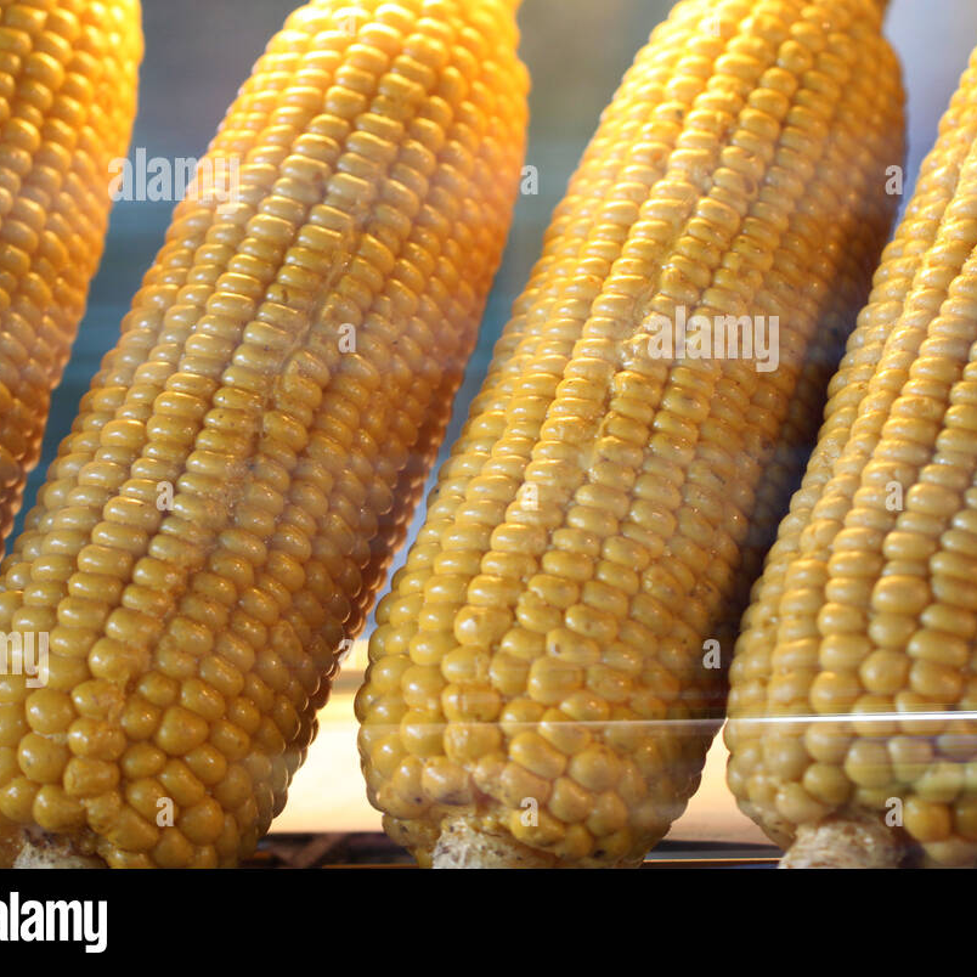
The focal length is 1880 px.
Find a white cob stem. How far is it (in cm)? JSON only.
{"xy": [841, 846], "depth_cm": 32.2}
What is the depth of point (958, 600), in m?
0.326
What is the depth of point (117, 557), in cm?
34.4
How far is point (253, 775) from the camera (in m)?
0.342
